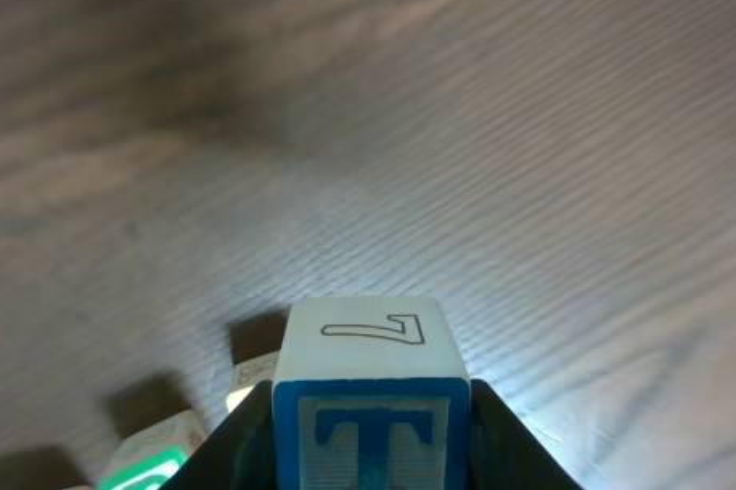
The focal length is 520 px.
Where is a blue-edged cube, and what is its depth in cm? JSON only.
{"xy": [370, 386], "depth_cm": 7.7}
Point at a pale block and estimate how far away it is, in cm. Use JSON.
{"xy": [153, 453], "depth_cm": 17.7}
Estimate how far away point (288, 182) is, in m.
0.204
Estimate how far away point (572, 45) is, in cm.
21.7
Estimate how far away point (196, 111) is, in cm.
19.7
